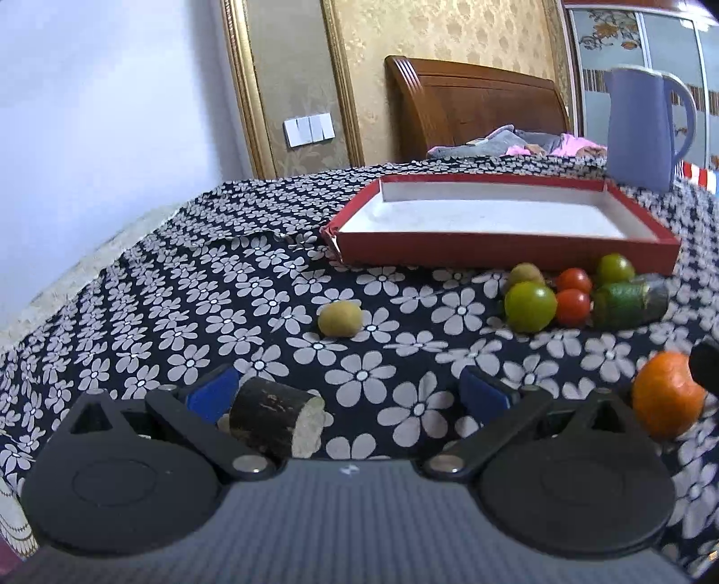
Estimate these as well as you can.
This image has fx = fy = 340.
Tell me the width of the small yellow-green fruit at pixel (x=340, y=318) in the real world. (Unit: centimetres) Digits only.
3.0
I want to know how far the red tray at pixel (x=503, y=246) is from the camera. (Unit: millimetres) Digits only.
231
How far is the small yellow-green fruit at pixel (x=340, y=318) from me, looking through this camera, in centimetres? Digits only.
21.5
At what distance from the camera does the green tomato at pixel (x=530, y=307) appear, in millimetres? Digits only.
181
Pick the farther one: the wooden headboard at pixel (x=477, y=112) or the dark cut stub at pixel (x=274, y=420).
wooden headboard
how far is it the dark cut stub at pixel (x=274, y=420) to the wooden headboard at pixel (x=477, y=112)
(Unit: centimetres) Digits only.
166.8
